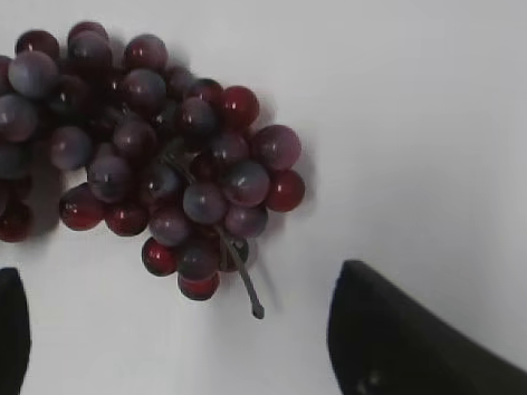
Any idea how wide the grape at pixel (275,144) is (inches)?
About 0.7 in
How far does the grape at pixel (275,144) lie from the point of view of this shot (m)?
About 0.214 m
